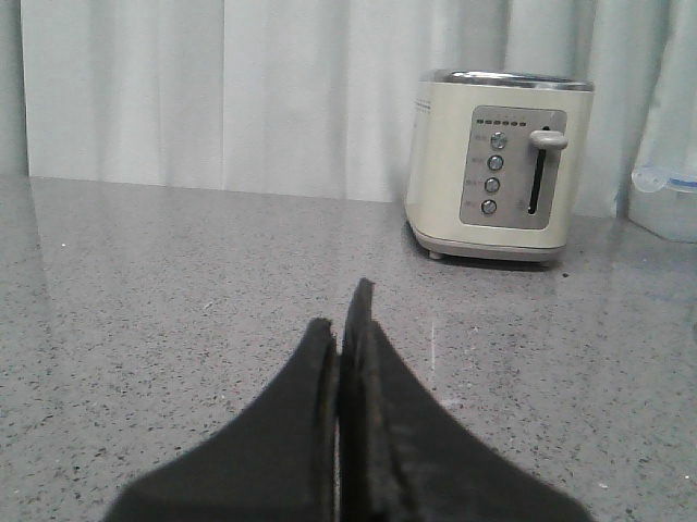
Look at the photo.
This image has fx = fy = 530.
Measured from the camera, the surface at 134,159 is 77.0 centimeters away.
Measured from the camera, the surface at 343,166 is 76.4 centimeters away.
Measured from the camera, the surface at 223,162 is 76.6 centimeters away.
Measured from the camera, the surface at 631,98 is 72.2 centimeters away.
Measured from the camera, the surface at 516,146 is 47.6 centimeters away.
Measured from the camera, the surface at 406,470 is 6.5 centimeters away.
